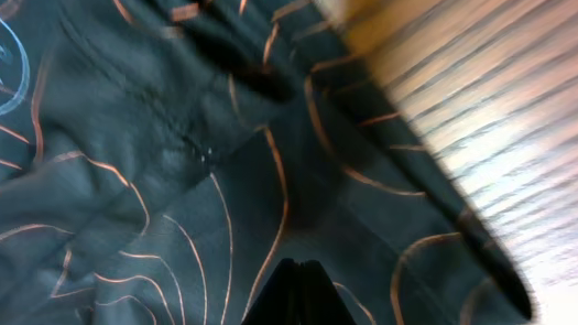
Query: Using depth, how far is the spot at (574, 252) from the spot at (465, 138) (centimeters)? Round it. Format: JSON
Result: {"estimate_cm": 5}
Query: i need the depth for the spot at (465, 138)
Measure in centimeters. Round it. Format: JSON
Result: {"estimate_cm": 9}
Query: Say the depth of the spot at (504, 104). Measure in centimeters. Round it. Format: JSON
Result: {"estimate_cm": 8}
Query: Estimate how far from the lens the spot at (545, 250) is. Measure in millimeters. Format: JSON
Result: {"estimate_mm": 104}
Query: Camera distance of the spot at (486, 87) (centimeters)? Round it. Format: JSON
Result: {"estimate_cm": 8}
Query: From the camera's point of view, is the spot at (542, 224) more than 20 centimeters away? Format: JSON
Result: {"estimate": false}
